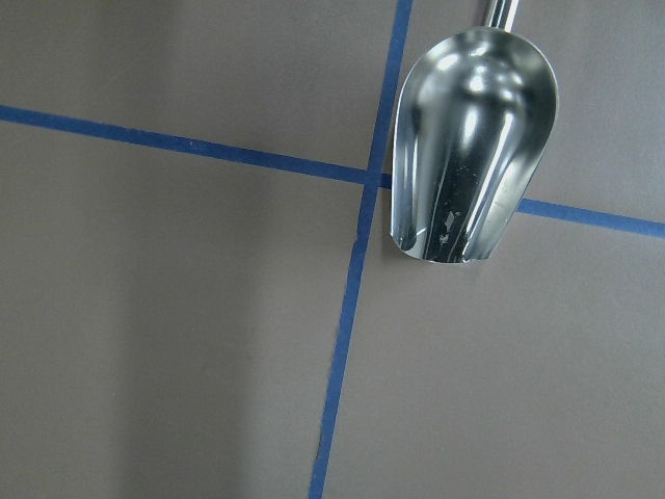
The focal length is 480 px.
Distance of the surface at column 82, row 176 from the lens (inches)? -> 12.8
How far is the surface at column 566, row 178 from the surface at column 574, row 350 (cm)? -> 12.3
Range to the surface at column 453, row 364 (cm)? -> 34.2
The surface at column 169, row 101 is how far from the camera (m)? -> 0.324
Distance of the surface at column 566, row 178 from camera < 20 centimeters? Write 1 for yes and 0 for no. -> 0
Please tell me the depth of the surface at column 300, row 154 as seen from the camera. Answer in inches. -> 12.9
